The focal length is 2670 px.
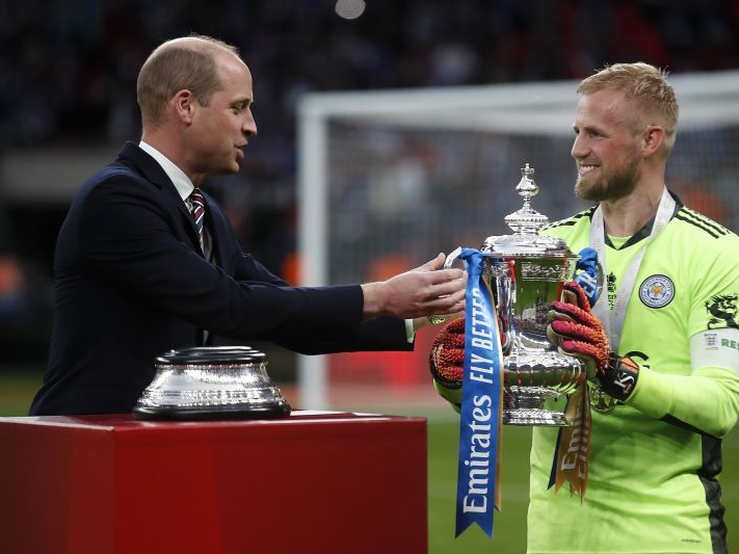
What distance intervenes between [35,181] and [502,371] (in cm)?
3104

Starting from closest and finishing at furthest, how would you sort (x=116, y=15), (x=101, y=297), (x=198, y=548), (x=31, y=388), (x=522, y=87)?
1. (x=198, y=548)
2. (x=101, y=297)
3. (x=522, y=87)
4. (x=31, y=388)
5. (x=116, y=15)

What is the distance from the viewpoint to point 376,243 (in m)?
22.5

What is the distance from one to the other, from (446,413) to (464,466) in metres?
18.8

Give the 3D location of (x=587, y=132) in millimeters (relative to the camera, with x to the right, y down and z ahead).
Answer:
(493, -327, 6042)

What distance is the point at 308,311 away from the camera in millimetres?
5700

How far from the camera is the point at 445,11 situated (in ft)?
116

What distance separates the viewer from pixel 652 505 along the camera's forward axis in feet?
19.1

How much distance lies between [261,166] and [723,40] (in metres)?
6.20

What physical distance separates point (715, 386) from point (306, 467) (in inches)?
38.1

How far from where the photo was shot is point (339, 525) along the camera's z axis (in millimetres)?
5121

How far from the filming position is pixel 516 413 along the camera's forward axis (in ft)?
17.8

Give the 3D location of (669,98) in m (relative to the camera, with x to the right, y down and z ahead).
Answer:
(0.69, -0.41, 6.12)

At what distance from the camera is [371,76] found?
1361 inches

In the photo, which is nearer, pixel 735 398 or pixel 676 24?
pixel 735 398

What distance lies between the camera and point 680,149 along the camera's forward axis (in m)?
21.6

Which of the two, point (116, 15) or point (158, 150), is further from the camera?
point (116, 15)

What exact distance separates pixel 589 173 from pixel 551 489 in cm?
72

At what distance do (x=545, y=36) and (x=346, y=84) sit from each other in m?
2.95

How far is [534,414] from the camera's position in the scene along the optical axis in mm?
5429

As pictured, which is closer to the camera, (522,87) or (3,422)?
(3,422)

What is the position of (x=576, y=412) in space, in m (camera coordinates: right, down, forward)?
(0.44, 0.28, 5.63)

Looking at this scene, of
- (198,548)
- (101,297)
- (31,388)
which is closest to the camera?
(198,548)
